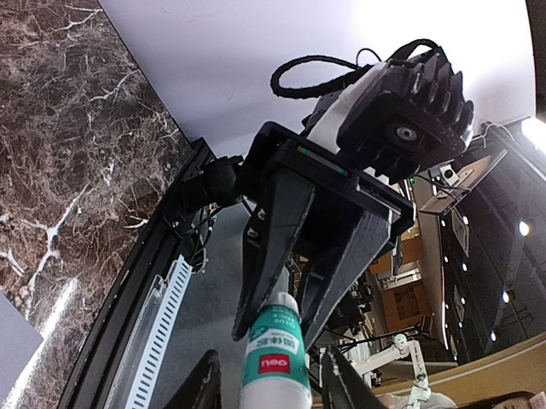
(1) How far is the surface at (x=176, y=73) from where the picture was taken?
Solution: 25.0 in.
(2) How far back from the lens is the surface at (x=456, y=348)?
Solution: 172.1 in.
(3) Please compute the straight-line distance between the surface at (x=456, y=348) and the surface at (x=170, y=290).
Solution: 239.8 in.
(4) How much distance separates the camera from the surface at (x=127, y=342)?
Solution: 13.3 in.
